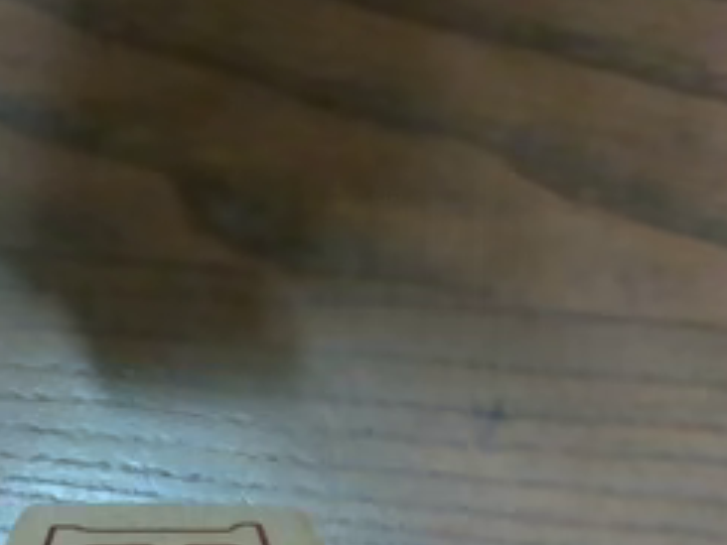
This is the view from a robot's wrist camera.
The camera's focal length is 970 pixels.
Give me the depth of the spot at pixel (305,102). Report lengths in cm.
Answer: about 13 cm
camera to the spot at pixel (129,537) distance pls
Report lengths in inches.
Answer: about 3 in
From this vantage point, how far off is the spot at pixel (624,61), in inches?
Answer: about 5 in
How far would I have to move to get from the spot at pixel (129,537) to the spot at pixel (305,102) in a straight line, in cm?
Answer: about 6 cm
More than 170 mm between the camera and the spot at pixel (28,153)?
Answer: no
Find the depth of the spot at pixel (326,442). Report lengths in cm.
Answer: about 14 cm
